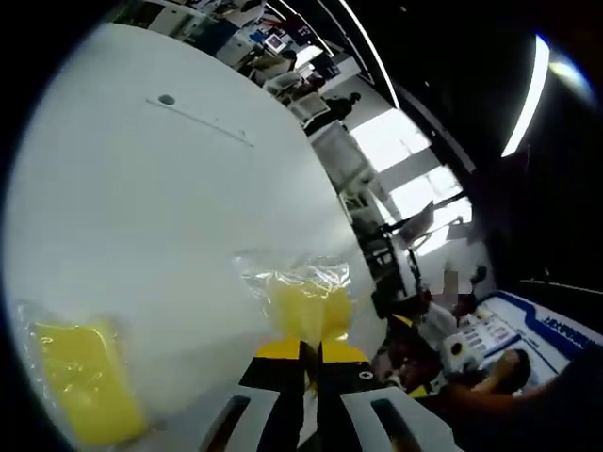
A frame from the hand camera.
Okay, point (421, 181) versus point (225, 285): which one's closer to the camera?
Point (225, 285) is closer.

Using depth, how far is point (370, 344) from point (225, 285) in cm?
41.5 centimeters or so.

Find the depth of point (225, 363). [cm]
Somewhere near 17.0 centimeters.

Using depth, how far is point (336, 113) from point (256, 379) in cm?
My estimate is 344.3 centimeters.

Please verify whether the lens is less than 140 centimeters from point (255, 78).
nope

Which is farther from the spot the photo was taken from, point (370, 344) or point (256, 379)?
Looks like point (370, 344).

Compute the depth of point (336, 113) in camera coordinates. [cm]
269.7 centimeters.

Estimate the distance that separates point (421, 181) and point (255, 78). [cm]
About 378.9 centimeters, straight-line.

